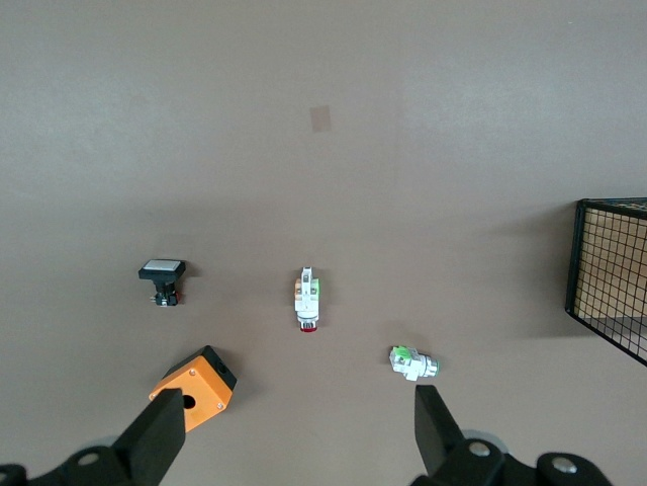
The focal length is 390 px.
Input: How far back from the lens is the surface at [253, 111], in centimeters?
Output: Estimated at 47.9 centimeters.
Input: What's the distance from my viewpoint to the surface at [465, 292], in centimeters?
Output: 53.1 centimeters.
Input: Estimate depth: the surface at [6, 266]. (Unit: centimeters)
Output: The surface at [6, 266] sits about 53.1 centimeters away.
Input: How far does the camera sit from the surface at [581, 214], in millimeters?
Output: Approximately 496 millimeters.
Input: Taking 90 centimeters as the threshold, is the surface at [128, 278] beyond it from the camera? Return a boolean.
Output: false
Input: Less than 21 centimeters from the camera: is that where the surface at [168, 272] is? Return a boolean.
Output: false
